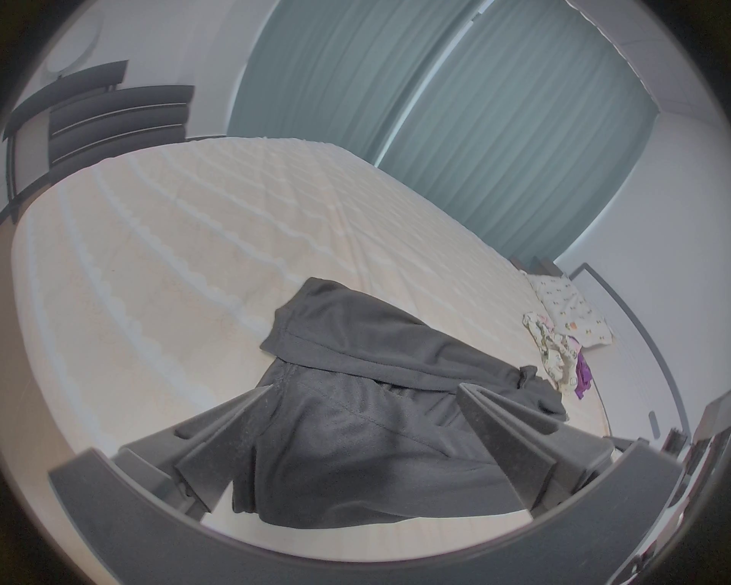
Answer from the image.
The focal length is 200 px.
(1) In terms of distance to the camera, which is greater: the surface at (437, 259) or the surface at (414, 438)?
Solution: the surface at (437, 259)
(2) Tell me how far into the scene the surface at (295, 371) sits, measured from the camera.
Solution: approximately 14.9 centimetres
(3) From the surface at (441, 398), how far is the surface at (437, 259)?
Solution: approximately 37.3 centimetres
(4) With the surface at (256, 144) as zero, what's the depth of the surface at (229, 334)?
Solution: approximately -33.5 centimetres
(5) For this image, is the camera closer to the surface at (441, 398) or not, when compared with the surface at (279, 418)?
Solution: no
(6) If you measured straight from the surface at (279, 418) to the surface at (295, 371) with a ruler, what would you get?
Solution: approximately 4.0 centimetres
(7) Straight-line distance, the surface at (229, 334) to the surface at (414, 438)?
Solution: approximately 18.1 centimetres
